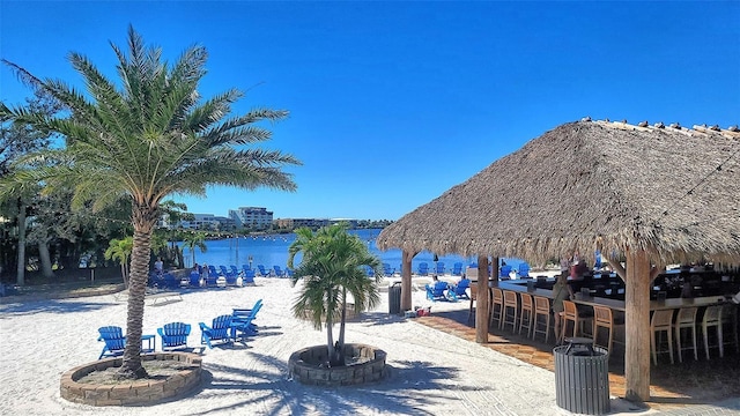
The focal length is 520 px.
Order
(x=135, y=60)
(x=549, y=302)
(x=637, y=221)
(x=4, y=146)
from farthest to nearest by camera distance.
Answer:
(x=4, y=146), (x=549, y=302), (x=135, y=60), (x=637, y=221)

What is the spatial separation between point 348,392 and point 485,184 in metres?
6.31

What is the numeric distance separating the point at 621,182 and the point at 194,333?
1036 cm

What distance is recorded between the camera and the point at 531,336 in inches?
450

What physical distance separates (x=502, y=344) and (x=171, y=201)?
23713mm

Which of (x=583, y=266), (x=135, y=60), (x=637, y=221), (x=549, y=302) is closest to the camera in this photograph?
(x=637, y=221)

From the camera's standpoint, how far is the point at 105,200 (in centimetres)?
1062

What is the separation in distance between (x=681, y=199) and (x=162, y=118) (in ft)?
26.4

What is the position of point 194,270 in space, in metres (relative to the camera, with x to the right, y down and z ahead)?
(-9.30, 3.35, 27.36)

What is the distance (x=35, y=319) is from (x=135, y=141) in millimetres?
10366

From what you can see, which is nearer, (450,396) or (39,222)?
(450,396)

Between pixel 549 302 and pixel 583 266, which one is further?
pixel 583 266

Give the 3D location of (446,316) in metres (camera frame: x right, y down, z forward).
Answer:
(2.18, 3.06, 14.59)

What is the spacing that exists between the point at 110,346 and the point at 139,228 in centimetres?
299

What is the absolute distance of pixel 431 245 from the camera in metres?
11.5

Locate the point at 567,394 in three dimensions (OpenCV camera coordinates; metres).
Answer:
(2.57, 2.44, 6.72)

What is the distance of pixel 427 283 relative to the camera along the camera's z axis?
76.2 feet

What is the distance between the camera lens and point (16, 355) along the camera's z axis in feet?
34.9

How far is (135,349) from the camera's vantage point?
8.28 meters

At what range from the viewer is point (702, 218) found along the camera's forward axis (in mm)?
7230

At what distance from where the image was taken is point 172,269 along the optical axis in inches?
1127

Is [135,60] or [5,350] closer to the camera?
[135,60]

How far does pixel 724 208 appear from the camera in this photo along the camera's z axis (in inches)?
307
